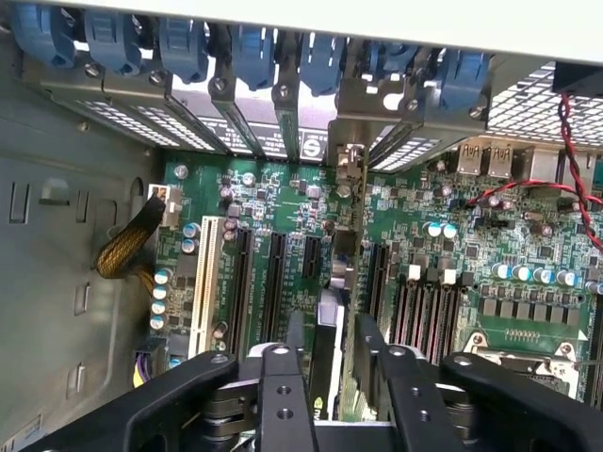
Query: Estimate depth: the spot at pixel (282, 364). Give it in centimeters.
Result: 10.1 centimeters
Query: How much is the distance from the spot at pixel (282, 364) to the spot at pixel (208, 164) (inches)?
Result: 6.1 inches
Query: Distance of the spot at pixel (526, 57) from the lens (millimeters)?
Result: 79 millimeters
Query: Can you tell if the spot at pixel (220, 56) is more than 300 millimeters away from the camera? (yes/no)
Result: no
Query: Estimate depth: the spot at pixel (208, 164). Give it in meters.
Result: 0.227 meters
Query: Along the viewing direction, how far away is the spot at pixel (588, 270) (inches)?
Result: 8.9 inches
